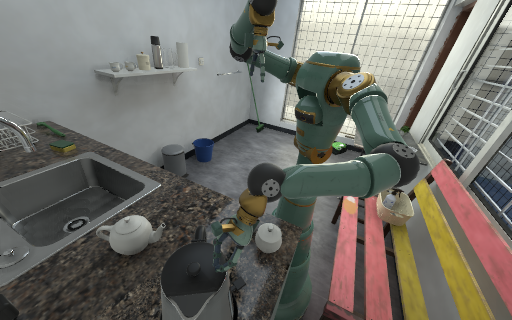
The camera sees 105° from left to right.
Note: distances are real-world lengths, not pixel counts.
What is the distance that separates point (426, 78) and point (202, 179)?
10.786ft

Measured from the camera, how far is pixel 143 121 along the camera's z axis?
2028 mm

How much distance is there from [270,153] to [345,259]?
2.17m

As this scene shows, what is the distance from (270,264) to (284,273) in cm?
4.9

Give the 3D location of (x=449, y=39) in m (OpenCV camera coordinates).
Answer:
(2.369, -1.475, 2.411)

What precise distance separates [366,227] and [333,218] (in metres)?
0.61

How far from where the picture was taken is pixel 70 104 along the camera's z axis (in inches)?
57.27

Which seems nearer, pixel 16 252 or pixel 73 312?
pixel 73 312

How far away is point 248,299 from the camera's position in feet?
1.73

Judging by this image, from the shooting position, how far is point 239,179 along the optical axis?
2.51 meters

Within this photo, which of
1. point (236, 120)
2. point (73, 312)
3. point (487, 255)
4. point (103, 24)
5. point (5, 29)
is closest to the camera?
point (73, 312)

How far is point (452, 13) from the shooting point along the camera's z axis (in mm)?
2344

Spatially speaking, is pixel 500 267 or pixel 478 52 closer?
pixel 500 267

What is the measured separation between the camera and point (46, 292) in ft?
1.63

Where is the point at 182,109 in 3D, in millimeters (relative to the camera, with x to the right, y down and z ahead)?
(-918, -631, 2460)

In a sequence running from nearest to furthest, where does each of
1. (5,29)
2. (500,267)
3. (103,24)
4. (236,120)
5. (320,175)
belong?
(320,175) → (500,267) → (5,29) → (103,24) → (236,120)

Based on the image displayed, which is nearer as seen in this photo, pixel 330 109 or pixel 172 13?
pixel 330 109

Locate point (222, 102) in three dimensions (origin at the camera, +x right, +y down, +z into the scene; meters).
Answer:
(-0.543, -0.932, 3.191)

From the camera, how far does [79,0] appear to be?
1.33 metres

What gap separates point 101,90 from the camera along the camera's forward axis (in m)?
1.61

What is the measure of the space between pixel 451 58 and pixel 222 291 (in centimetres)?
280.1

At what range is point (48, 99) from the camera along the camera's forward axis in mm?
1341

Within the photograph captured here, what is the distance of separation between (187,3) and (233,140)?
1.94m
